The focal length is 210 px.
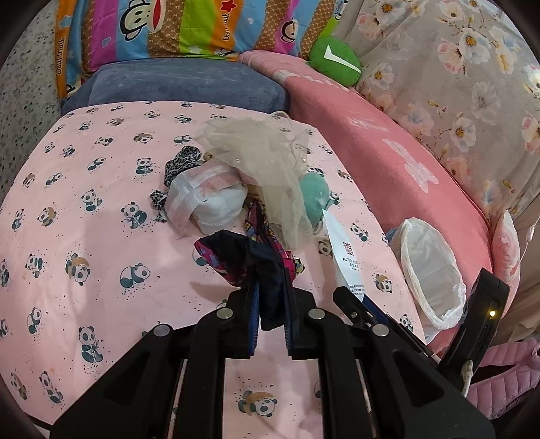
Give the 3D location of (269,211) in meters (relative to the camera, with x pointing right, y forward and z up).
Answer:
(-0.001, 0.194, 0.008)

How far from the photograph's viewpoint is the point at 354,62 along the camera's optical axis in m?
0.955

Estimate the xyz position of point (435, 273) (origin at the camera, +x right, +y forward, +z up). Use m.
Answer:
(0.425, 0.396, -0.139)

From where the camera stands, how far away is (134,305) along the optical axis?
0.148 meters

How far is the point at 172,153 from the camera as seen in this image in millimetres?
274

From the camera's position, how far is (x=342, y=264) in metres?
0.196

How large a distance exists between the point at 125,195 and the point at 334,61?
51.31 inches

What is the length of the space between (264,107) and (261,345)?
29.73 inches

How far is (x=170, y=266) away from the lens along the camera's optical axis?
0.185 metres

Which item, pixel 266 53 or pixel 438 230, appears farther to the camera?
pixel 266 53

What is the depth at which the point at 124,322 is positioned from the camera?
135 millimetres

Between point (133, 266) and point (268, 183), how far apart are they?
156 mm

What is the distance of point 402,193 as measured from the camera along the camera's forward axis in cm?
46.6

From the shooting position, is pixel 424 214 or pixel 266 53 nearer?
pixel 424 214

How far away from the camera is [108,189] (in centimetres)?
20.2

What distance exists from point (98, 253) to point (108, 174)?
0.118 m

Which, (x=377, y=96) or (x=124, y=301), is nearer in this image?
(x=124, y=301)

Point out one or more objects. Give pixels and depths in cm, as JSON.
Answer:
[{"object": "dark navy cloth", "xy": [260, 269], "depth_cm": 10.9}]
